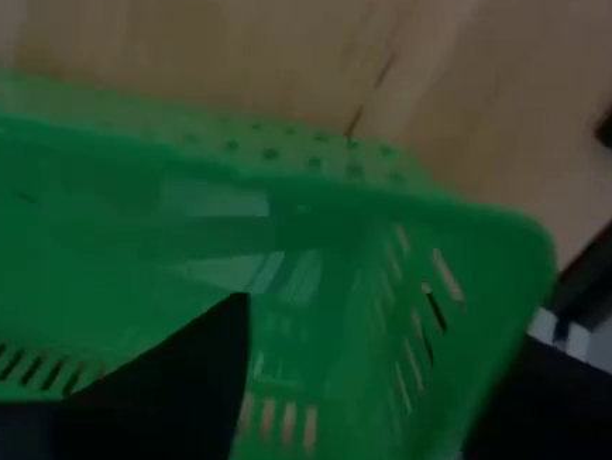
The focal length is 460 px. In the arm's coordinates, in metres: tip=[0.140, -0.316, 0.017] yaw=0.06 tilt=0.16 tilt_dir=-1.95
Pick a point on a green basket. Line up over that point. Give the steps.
Green basket: at (66, 210)
Going straight down, the gripper lands at: (341, 259)
Error right in the image: about -0.082 m
Error up in the image: about 0.012 m
Image right, in the arm's axes = (cos(yaw), sin(yaw)) = (cos(0.06), sin(0.06)) = (0.998, 0.060)
Image up, in the arm's axes = (-sin(yaw), cos(yaw)) = (-0.060, 0.998)
Move = error right * image right + error up * image up = -0.082 * (0.998, 0.060) + 0.012 * (-0.060, 0.998) = (-0.083, 0.007) m
Goal = tip + move = (0.140, -0.316) + (-0.083, 0.007) = (0.057, -0.309) m
Length of the move = sqrt((-0.083)^2 + 0.007^2) = 0.083 m
Lined up already (within 0.02 m)? 0.083 >= 0.02, so no
